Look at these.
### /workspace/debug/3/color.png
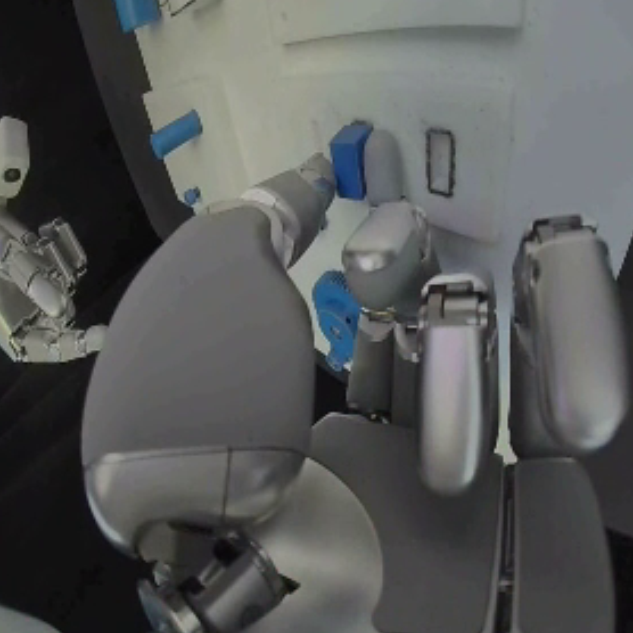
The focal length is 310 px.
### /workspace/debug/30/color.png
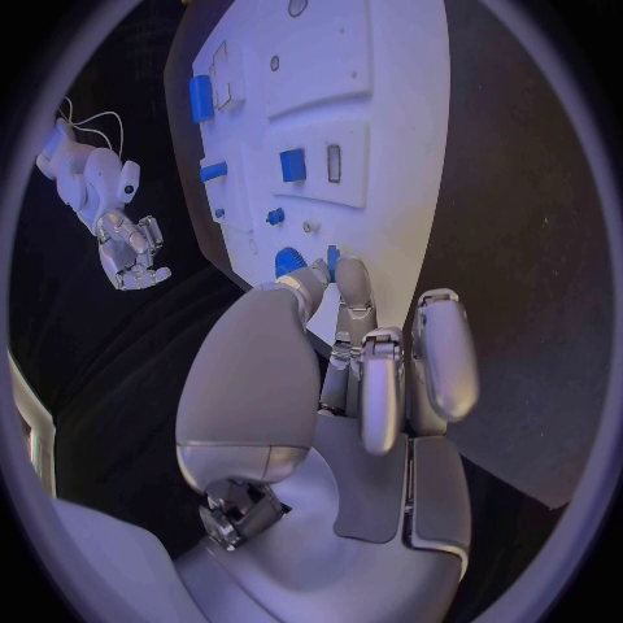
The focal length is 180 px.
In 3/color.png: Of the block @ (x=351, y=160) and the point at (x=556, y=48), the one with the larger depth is the block @ (x=351, y=160).
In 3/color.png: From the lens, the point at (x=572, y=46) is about 59 millimetres away.
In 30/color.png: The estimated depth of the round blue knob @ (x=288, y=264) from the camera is 247 millimetres.
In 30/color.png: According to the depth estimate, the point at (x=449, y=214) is 103 millimetres from the camera.
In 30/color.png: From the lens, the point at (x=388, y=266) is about 163 millimetres away.
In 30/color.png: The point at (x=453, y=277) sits 124 millimetres from the camera.
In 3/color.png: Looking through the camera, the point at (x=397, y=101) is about 111 millimetres away.
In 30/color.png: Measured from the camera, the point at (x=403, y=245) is 143 millimetres away.
